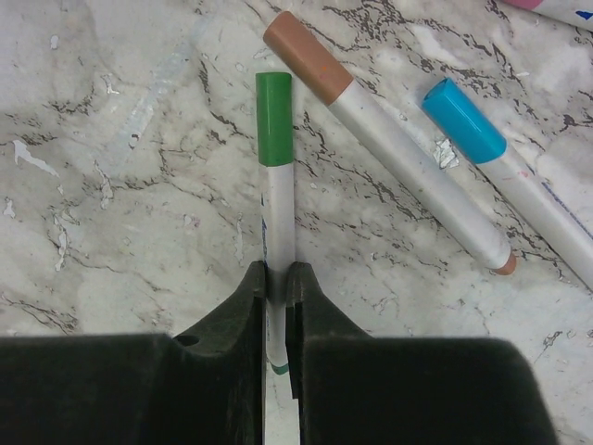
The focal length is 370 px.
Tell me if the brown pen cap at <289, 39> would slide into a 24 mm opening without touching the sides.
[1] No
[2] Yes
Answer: 2
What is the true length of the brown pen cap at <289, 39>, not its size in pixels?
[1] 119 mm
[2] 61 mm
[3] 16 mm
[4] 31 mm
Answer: 4
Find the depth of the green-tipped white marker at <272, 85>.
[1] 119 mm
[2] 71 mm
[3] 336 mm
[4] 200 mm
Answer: 1
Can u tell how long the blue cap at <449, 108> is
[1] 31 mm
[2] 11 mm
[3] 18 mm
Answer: 1
